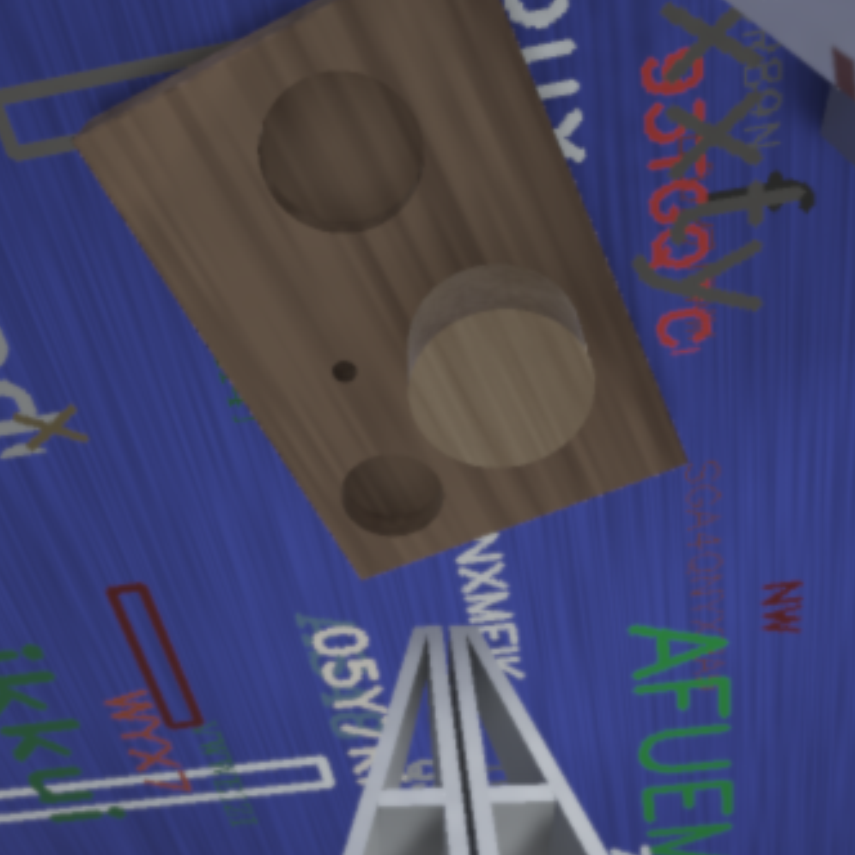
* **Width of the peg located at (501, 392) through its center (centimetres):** 3
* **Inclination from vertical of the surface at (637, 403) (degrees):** 90
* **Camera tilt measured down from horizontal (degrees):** 57
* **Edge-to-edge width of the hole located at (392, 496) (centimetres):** 2
